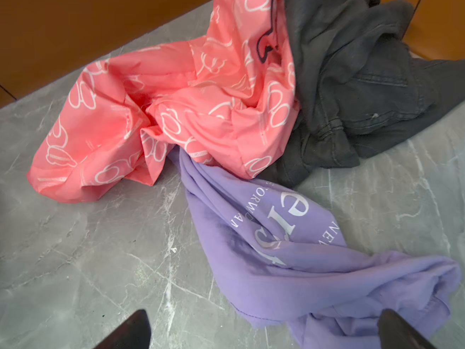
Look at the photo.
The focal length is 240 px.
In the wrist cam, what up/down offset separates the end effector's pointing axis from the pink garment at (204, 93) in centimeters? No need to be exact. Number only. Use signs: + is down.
-6
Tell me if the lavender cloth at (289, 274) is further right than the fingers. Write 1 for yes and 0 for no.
1
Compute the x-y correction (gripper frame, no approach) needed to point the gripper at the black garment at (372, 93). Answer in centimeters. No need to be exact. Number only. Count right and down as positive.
(14, -5)
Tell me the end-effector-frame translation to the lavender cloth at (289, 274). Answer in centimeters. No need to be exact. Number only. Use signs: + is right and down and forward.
(3, 8, 10)
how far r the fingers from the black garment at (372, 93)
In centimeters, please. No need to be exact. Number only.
28
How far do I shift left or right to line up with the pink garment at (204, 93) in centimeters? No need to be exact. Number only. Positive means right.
-5
